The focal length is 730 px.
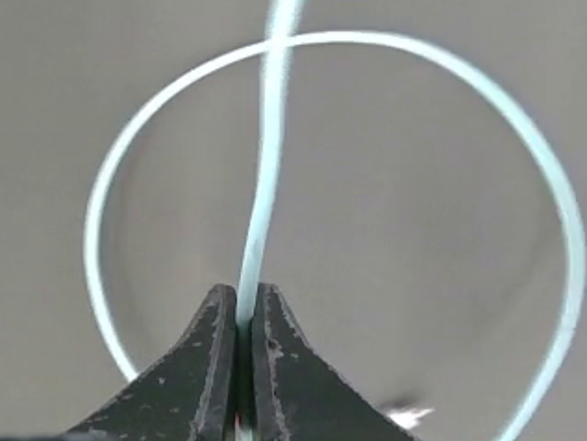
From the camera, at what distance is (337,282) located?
24.8cm

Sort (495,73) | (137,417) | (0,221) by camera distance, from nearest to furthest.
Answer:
(137,417) → (0,221) → (495,73)

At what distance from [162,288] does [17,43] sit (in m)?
0.092

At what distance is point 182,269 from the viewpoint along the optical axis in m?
0.240

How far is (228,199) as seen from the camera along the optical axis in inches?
9.49

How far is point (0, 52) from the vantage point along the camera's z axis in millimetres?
227

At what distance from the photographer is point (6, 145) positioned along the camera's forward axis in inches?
9.04

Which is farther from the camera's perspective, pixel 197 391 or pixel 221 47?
pixel 221 47

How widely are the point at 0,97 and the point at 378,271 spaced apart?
0.137 meters

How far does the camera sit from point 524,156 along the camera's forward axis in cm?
25.4

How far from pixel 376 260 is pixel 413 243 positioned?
0.55 inches

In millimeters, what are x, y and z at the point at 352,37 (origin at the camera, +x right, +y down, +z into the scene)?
(20, -61, 243)

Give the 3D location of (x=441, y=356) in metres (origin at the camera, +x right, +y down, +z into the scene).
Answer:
(0.051, 0.047, 0.255)

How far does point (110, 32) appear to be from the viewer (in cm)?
23.2

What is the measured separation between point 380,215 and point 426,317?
0.128 feet

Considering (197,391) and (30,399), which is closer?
(197,391)

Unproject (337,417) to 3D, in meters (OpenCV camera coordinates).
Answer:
(0.005, 0.022, 0.083)

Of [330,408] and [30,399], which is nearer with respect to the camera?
[330,408]

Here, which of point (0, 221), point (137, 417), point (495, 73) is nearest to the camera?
point (137, 417)

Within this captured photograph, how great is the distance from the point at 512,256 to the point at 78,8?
169 mm

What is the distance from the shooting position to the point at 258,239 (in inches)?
9.57

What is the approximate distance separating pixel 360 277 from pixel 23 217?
0.113 m

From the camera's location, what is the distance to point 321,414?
0.084 meters
